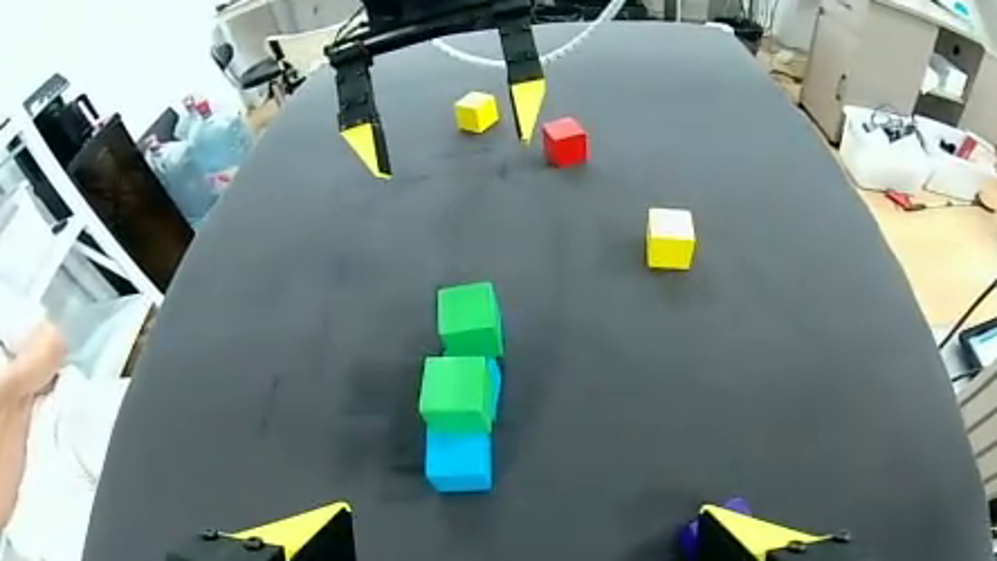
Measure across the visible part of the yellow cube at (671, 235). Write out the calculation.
Physical size: about 4.1 cm
Opposite edges: (671, 209), (671, 268)
Size in the image = 268 - 209 = 59 px
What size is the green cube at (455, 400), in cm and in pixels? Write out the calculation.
Physical size: about 3.8 cm
Opposite edges: (455, 357), (455, 434)
Size in the image = 434 - 357 = 77 px
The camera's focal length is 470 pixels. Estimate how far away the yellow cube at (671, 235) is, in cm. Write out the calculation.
Depth = focal length * physical size / size in the image = 470 * 4.1 / 59 = 32.7 cm
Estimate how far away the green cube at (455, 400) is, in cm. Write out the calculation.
Depth = focal length * physical size / size in the image = 470 * 3.8 / 77 = 23.2 cm
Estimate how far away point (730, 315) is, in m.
0.298
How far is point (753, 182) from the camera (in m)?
0.371
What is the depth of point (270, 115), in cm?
222.7
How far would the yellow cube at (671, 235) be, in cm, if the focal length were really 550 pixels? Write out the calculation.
Depth = focal length * physical size / size in the image = 550 * 4.1 / 59 = 38.2 cm
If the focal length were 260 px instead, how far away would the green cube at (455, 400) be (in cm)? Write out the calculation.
Depth = focal length * physical size / size in the image = 260 * 3.8 / 77 = 12.8 cm
